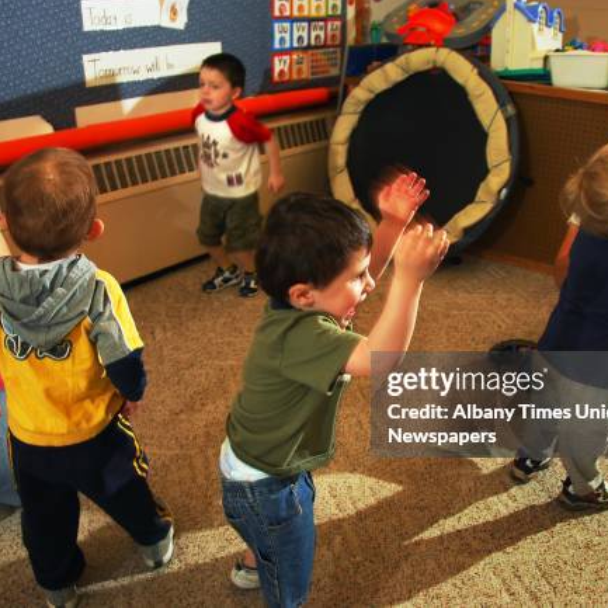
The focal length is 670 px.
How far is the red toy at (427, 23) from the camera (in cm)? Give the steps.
Edge pixels: (399, 26), (455, 26)
Real span ≈ 24.0 cm
Span in the image = 455 - 399 = 56 px
Depth = focal length * real span / span in the image = 670 * 24.0 / 56 = 287.1 cm
